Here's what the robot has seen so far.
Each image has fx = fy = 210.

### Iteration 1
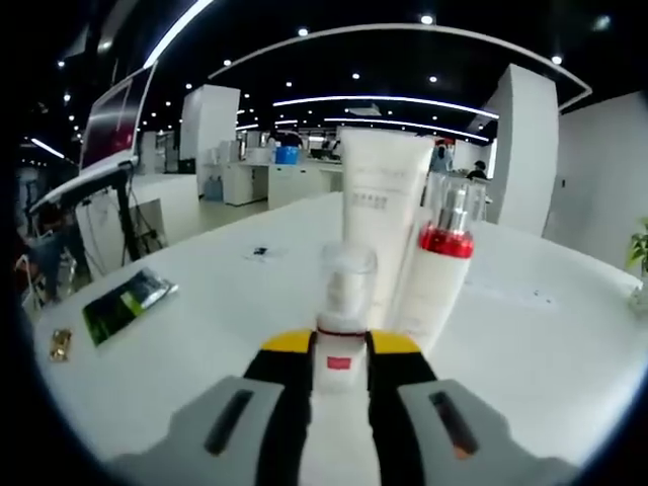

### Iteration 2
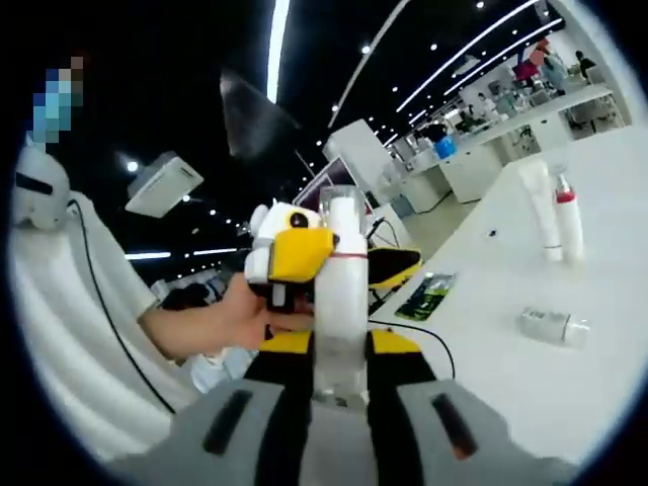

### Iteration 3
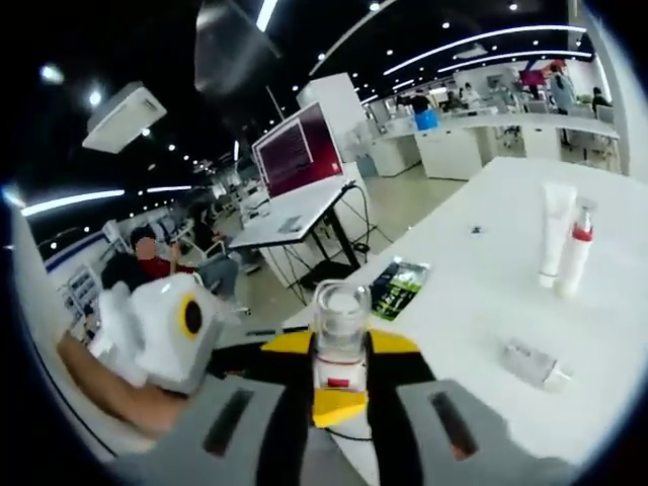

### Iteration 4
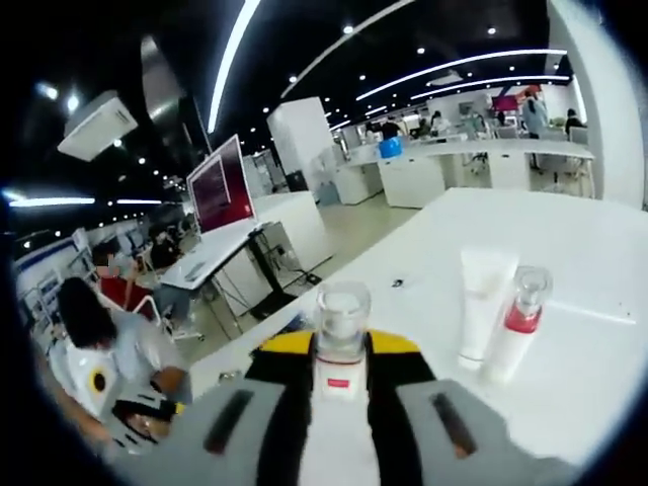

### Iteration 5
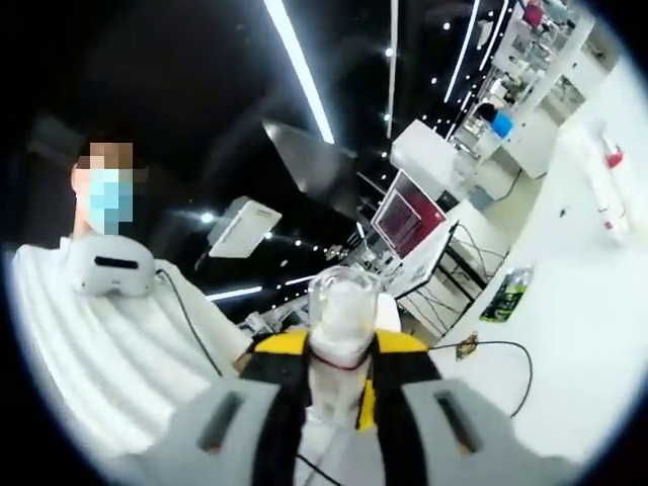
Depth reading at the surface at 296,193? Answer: 347 centimetres or so.
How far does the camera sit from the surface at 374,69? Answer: Close to 242 centimetres.
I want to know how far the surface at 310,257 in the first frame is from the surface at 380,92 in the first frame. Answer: Somewhere around 510 centimetres.
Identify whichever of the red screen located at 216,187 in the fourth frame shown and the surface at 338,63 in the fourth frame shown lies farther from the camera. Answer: Looks like the surface at 338,63 in the fourth frame shown.
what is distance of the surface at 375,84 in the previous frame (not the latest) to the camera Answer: That's 443 centimetres.
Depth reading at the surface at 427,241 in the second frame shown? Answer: It's roughly 271 centimetres from the lens.
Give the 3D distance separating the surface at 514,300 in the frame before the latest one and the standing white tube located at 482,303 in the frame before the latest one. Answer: roughly 3 centimetres
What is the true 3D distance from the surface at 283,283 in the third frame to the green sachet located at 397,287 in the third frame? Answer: ~172 centimetres
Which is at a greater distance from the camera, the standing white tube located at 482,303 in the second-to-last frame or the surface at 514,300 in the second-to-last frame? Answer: Farther: the standing white tube located at 482,303 in the second-to-last frame
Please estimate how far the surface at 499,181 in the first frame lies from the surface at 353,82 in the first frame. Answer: Around 368 centimetres, point to point.
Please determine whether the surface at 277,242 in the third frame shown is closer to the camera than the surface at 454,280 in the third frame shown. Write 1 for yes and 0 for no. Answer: 0
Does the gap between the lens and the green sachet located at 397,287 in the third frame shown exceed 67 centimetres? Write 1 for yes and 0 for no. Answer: 0
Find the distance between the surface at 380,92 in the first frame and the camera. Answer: The depth is 402 centimetres.
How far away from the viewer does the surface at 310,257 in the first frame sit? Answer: 35 centimetres from the camera.
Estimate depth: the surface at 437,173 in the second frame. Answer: I'd estimate 369 centimetres.
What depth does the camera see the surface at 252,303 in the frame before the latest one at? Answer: About 180 centimetres from the camera.
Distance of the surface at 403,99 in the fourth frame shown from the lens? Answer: Looks like 465 centimetres.
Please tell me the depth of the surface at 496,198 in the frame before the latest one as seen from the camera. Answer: It's roughly 62 centimetres from the lens.
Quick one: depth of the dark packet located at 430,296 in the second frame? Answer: It's 45 centimetres away.
